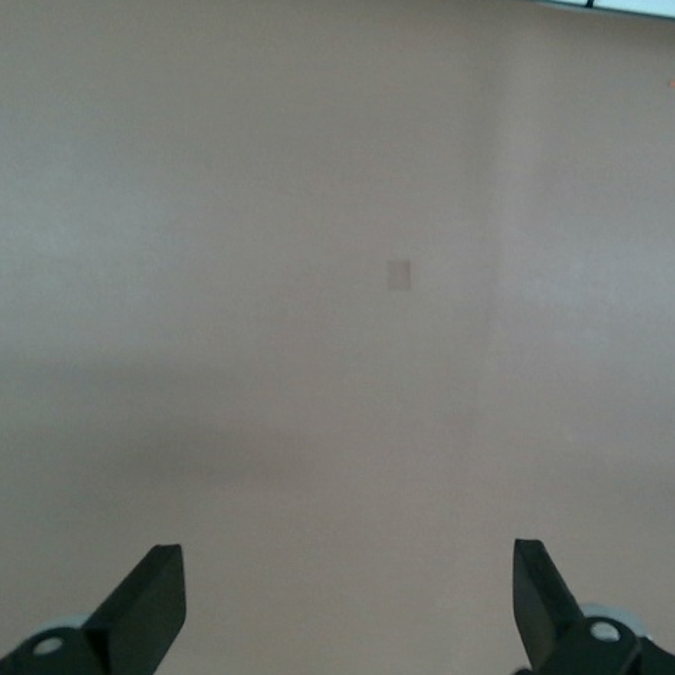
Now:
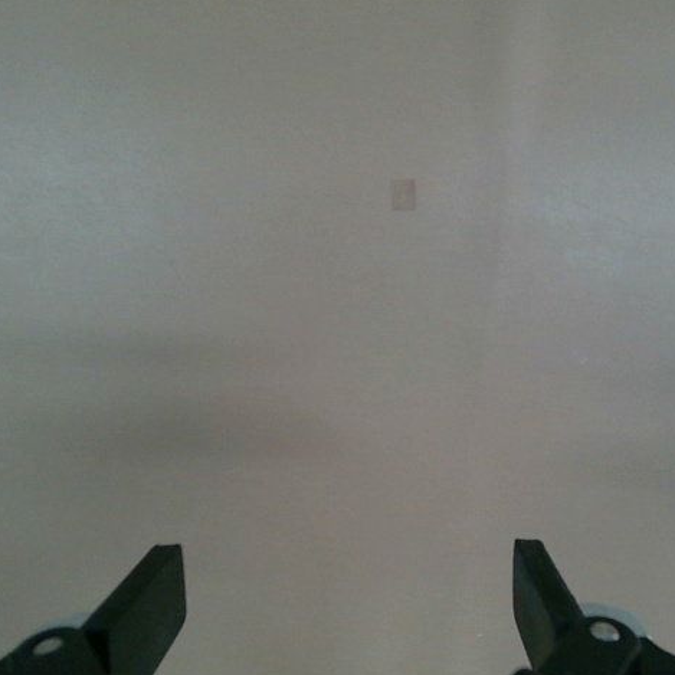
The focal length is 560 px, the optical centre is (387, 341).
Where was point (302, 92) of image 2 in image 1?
[304, 177]
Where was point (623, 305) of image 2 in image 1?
[610, 384]
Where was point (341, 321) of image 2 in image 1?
[336, 396]
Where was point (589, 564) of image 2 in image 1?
hidden
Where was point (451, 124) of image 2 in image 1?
[445, 209]
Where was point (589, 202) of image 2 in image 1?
[577, 285]
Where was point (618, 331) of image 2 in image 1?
[605, 409]
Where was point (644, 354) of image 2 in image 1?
[630, 431]
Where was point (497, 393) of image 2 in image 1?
[488, 468]
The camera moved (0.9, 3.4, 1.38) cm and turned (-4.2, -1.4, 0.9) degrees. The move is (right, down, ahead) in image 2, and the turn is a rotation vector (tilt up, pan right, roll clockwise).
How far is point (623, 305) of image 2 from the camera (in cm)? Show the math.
In image 1: (610, 384)
Lens distortion: small
Without the rotation = (610, 384) rotated by (4.2, 1.4, -0.9) degrees = (626, 339)
Disparity in y = 339 − 305 = 34 px
Pixels from centre = 339 − 341 = -2 px
Depth = (focal length × move down − pixels from centre × move ahead) / disparity = (560 × 3.4 − (-2) × 1.38) / 34 = (1904 − (-2.76)) / 34 = 1906.76 / 34 = 56.1 cm
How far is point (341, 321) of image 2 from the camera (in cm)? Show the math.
In image 1: (336, 396)
Lens distortion: small
Without the rotation = (336, 396) rotated by (4.2, 1.4, -0.9) degrees = (351, 355)
Disparity in y = 355 − 321 = 34 px
Pixels from centre = 355 − 341 = 14 px
Depth = (focal length × move down − pixels from centre × move ahead) / disparity = (560 × 3.4 − 14 × 1.38) / 34 = (1904 − 19.32) / 34 = 1884.68 / 34 = 55.4 cm
